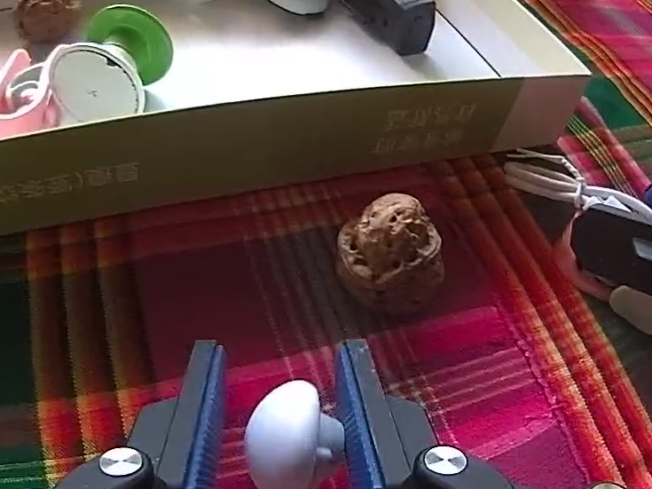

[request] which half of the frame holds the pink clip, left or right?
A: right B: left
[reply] B: left
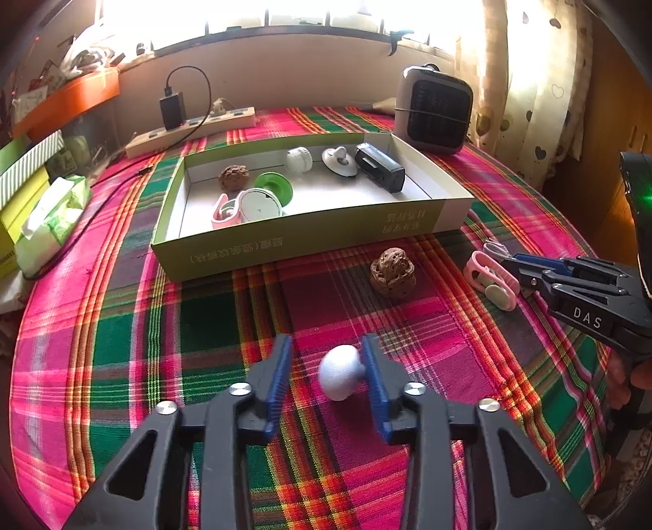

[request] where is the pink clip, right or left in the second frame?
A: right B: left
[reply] A: right
